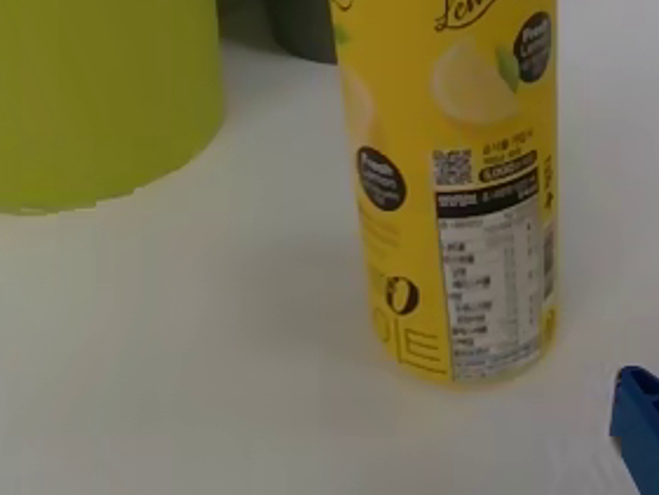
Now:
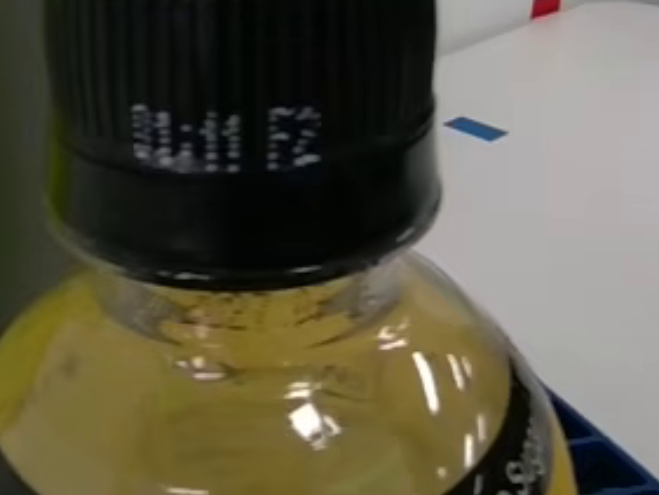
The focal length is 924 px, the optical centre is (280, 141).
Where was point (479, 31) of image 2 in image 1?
out of view
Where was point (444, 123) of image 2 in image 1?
out of view
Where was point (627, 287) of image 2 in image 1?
out of view
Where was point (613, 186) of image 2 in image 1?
out of view
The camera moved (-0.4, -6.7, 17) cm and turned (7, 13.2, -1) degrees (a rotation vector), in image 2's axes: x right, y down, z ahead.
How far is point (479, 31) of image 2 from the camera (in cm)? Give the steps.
In image 1: out of view, so can't triangulate
Depth by eye ≈ 72.1 cm
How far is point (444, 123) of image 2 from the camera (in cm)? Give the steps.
In image 1: out of view, so can't triangulate
Depth by eye ≈ 57.8 cm
